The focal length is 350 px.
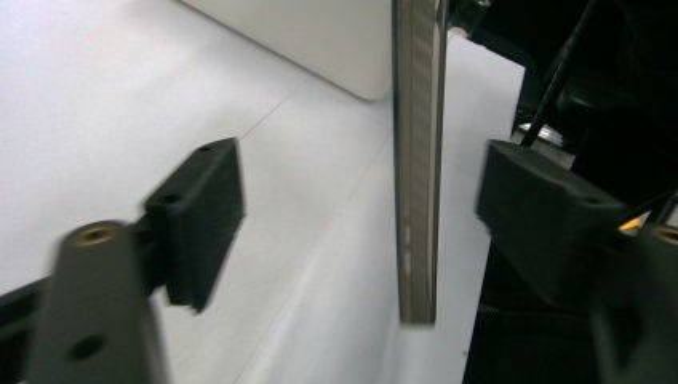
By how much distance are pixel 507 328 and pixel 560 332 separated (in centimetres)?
3.9

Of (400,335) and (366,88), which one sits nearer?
(400,335)

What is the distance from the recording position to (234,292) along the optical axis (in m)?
0.191

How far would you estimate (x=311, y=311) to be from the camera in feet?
0.646

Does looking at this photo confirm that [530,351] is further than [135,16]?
No

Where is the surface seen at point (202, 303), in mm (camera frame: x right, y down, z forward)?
(-34, 27, 85)

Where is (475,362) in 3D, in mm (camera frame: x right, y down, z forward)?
(82, 103, 208)

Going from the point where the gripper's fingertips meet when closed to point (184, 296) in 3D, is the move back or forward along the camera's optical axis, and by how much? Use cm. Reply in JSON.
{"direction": "back", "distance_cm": 2.6}

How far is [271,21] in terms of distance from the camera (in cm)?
30.1

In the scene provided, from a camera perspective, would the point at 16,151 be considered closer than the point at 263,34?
Yes

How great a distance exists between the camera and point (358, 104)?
32.2cm

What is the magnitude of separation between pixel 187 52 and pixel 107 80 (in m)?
0.072

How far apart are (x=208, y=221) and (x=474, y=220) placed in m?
0.236

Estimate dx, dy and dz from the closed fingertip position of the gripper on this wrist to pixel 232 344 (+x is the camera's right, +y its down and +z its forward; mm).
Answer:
(-59, 82, 68)

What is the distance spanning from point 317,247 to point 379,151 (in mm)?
109

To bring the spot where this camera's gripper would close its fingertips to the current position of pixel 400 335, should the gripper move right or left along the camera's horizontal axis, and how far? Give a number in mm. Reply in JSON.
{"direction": "right", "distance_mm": 31}

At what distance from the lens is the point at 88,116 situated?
0.770 ft

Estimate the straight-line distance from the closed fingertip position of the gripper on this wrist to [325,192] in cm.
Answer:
14.3

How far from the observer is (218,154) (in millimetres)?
97

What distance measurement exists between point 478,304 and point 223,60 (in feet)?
0.942

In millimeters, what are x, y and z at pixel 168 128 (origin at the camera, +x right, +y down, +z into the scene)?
(-122, -45, 247)

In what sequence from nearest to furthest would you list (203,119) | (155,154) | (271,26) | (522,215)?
(522,215)
(155,154)
(203,119)
(271,26)

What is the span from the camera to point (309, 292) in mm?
203

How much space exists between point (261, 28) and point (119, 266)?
11.59 inches

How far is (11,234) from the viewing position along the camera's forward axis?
0.586 feet

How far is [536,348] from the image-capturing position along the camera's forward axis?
0.732 feet

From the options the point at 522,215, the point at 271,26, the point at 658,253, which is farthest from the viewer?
the point at 271,26
